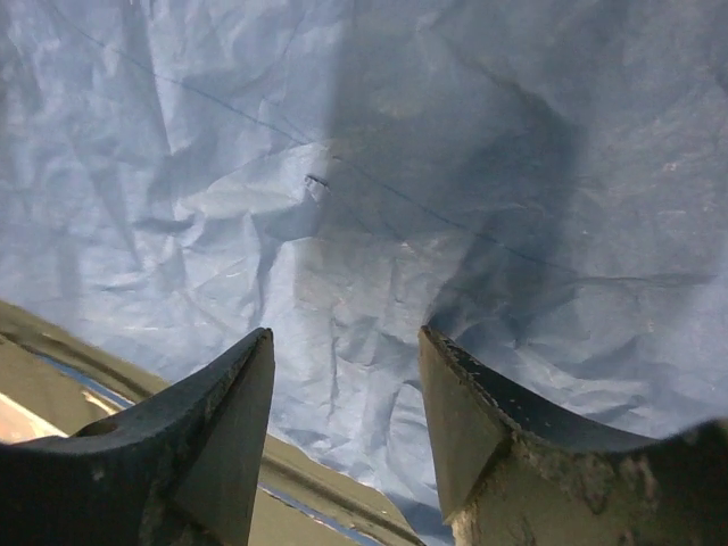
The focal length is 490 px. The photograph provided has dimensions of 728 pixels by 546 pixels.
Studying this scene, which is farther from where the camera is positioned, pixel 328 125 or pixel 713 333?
pixel 328 125

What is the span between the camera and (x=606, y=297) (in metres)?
0.120

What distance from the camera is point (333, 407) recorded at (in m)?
0.176

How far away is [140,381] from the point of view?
23.0 cm

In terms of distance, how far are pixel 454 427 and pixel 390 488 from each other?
0.289ft

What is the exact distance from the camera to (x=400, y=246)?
0.453ft

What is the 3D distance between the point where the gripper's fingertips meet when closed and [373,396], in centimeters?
2.9

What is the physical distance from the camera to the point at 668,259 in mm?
110

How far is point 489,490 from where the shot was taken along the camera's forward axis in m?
0.078

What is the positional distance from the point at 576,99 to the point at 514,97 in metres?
0.013

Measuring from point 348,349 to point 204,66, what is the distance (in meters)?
0.098

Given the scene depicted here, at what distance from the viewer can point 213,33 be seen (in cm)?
13.7

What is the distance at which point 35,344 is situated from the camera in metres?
0.260

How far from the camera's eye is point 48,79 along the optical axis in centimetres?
17.2

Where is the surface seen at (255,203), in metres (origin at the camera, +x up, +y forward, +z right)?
(0.022, 0.155, -0.035)

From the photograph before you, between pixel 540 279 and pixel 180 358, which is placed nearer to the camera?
pixel 540 279

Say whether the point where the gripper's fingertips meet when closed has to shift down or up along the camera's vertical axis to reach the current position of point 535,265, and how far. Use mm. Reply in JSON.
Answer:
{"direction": "up", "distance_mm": 22}

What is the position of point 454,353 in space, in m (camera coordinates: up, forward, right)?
(-0.019, 0.119, 0.022)

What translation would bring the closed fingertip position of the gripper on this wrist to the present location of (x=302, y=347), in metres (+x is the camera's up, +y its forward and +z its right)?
(-0.006, 0.023, -0.017)

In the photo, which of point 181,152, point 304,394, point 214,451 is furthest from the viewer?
point 304,394

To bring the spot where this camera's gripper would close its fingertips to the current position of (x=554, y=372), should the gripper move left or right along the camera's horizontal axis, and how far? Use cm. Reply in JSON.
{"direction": "right", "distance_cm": 5.7}

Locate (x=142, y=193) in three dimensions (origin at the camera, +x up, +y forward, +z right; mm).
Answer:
(29, 176, -80)

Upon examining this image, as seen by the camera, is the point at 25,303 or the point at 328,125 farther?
the point at 25,303

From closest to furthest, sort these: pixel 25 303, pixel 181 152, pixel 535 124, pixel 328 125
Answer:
pixel 535 124 → pixel 328 125 → pixel 181 152 → pixel 25 303

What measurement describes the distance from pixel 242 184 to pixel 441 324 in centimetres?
7.5

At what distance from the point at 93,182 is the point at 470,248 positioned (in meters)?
0.145

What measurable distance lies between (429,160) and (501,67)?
0.027 metres
